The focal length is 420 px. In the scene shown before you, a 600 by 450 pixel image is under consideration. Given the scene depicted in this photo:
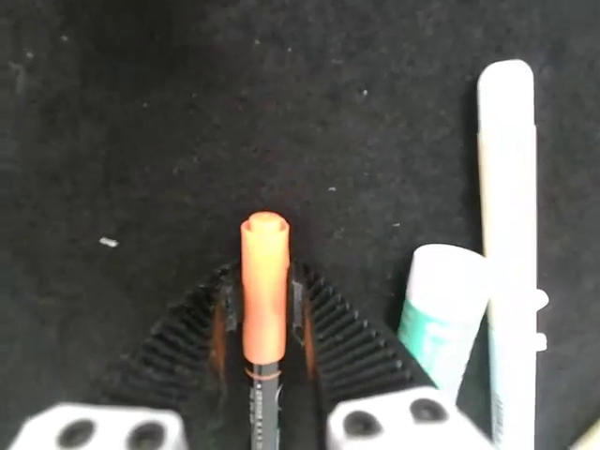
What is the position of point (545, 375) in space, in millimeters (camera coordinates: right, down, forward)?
(81, 50, 138)

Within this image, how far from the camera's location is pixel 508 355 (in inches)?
5.06

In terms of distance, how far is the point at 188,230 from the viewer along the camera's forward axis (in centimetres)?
11.6

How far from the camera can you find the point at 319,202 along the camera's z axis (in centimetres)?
11.5

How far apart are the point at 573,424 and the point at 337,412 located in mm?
118

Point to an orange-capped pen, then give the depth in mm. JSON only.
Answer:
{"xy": [264, 272], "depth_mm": 115}

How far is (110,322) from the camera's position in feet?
0.413

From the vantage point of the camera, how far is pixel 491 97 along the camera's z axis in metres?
0.105

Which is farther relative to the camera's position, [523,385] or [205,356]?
[523,385]

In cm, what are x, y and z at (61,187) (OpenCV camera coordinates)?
(-6.1, -0.9, 11.1)

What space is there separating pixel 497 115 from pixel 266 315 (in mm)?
79

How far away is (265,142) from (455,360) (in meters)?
0.080

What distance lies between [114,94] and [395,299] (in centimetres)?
9.4

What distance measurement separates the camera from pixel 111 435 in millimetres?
71

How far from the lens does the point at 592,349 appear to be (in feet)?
0.443

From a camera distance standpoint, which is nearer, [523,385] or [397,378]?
[397,378]

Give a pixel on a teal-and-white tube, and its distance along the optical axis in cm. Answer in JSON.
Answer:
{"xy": [441, 314], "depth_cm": 11.5}

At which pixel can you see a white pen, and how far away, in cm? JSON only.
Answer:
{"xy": [507, 216], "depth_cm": 11.3}

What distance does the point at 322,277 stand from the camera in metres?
0.118
